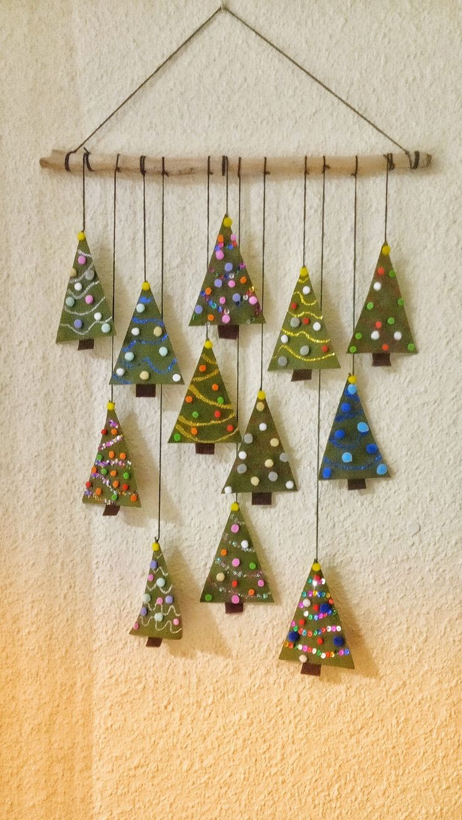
> Now find how far the hanging string at x=319, y=373 is from the tree with blue decoration at x=146, y=350. [mm] Tell me briefly.
Approximately 168 mm.
> Tell me how far into the scene the triangular ornament at x=382, y=317 sits, measured from the camera. [mm] Tell me briefly.
The depth is 767 mm.
> For this image, determine the depth of the small tree ornament at x=227, y=290. [mm] Tell me briefly.
Roughly 771 mm.
> Say the depth of the wooden branch. [mm] Tell me briefly.
Somewhere near 772 mm.
> Give an estimate of the distance between the wooden branch at x=247, y=163 and the triangular ornament at x=382, y=317. [mm] Tell me briefly.
Straight line: 193 mm.
> How far is the tree with blue decoration at x=146, y=350 from me, looking through this camera? [mm] Tell me briefly.
783 mm from the camera.
> Tell me the distance between the camera and the hanging string at x=319, y=373. [mm] Tell me briefly.
Depth: 789 mm.
